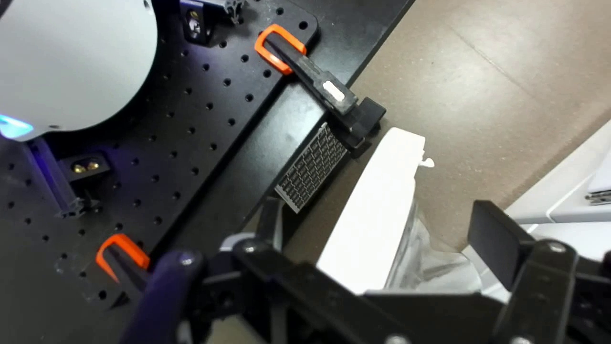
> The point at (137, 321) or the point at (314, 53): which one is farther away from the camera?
The point at (314, 53)
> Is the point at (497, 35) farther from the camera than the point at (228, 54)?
Yes
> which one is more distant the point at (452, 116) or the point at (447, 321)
The point at (452, 116)
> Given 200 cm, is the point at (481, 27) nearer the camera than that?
Yes
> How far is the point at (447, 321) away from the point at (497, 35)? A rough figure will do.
112 cm
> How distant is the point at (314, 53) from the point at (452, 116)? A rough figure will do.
80 cm
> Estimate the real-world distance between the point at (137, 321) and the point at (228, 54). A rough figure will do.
25 cm
